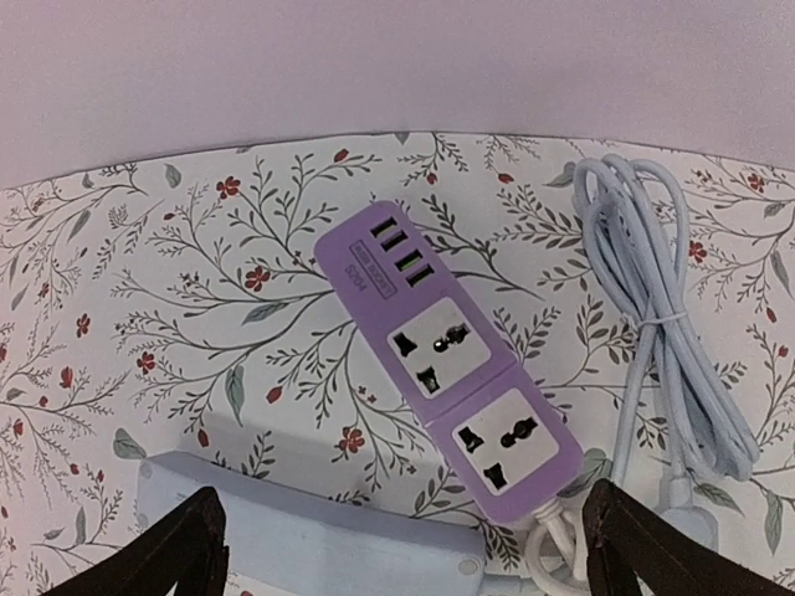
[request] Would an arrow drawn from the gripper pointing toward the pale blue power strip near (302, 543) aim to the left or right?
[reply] Left.
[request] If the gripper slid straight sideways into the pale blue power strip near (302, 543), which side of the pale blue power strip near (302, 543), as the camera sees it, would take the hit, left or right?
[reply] Right.
